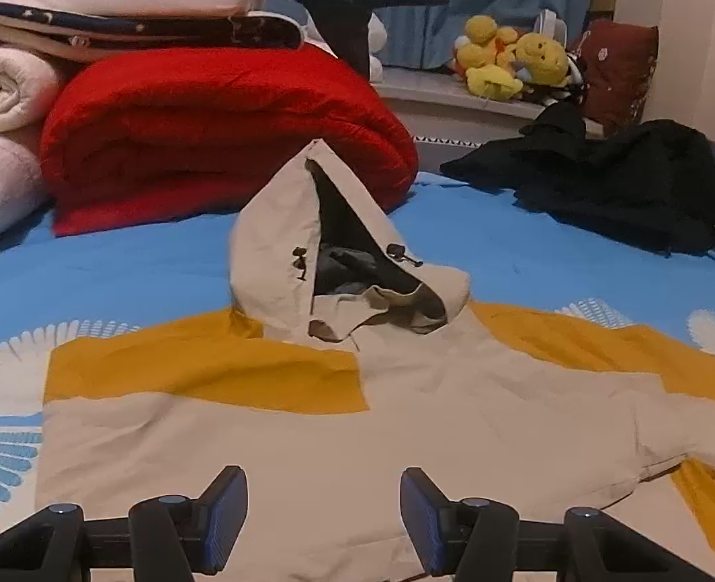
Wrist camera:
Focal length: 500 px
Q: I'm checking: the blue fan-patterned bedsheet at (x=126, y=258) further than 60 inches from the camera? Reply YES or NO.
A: NO
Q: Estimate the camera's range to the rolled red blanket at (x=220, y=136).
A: 26.0 inches
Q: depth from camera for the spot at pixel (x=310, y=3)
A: 32.0 inches
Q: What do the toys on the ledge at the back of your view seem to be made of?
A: They seem to be made of soft plush fabric with stuffing inside.
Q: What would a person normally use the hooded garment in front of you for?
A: It is worn over the upper body to keep out wind, cold or rain.
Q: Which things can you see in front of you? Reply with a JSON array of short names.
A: ["hooded jacket", "bedsheet", "folded blanket", "dark crumpled fabric", "plush toys", "cushion", "curtain", "gripper fingers"]
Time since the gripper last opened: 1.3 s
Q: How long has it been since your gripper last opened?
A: It has been 1.3 seconds since my gripper last opened.
